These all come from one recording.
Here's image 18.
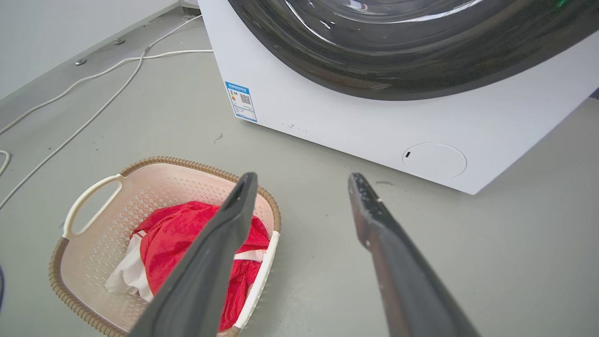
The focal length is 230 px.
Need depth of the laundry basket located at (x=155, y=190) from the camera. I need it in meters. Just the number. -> 0.439
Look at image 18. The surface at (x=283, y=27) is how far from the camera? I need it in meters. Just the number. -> 0.343
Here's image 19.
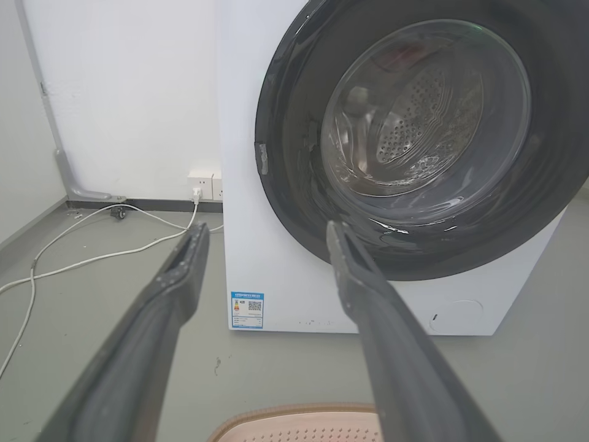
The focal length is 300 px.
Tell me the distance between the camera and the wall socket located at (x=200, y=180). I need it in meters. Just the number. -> 1.130
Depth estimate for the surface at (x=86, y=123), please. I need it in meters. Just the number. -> 0.996
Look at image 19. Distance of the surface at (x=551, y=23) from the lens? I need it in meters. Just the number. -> 0.353
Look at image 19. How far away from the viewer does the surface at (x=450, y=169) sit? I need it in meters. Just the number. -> 0.515
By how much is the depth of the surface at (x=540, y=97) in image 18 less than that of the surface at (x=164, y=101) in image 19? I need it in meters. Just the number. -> 0.685
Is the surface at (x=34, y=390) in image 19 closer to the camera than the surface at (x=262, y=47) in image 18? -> no
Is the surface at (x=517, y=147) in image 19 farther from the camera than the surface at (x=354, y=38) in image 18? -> yes
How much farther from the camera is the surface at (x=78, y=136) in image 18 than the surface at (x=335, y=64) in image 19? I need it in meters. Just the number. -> 0.283
